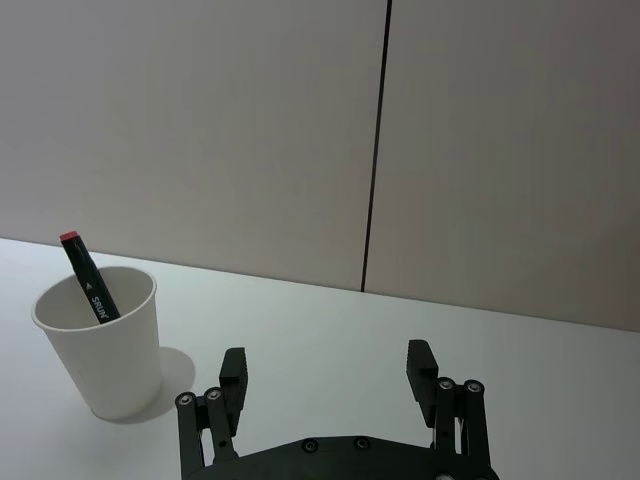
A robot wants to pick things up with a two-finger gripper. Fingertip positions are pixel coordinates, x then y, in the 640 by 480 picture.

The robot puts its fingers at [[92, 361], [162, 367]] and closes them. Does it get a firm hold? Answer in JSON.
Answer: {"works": false, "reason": "finger_hits_object"}

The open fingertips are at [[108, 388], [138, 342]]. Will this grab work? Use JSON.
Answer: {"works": false, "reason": "finger_hits_object"}

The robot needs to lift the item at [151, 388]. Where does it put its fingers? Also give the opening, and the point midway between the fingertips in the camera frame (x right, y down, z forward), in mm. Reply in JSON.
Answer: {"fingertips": [[9, 324], [99, 259]], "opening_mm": 90, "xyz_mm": [-210, 39, 318]}

